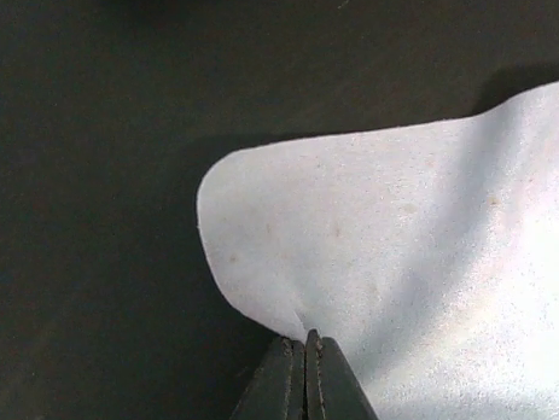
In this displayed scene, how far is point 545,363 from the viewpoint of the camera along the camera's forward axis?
98mm

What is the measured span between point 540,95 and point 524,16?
0.72 inches

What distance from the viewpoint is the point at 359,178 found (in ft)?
0.319

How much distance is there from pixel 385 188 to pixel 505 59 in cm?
3.9

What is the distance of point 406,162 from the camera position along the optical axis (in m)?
0.097

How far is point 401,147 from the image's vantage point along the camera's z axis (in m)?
0.097

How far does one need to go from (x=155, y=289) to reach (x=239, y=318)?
1.8 centimetres

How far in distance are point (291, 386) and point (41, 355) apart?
53 mm

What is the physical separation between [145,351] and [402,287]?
0.054m

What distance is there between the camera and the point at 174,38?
9.6 cm

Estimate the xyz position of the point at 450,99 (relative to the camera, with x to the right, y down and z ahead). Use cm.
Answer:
(3.7, -2.4, 9.9)

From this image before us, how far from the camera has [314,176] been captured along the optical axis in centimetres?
9.7

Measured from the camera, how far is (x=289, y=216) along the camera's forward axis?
0.097 meters

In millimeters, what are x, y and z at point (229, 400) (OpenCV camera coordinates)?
(-10, 39, 99)

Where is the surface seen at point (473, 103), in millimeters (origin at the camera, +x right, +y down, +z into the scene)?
(42, -23, 99)

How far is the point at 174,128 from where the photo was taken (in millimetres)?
97

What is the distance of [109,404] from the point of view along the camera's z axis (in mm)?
98

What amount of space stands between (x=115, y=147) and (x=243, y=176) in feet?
0.087
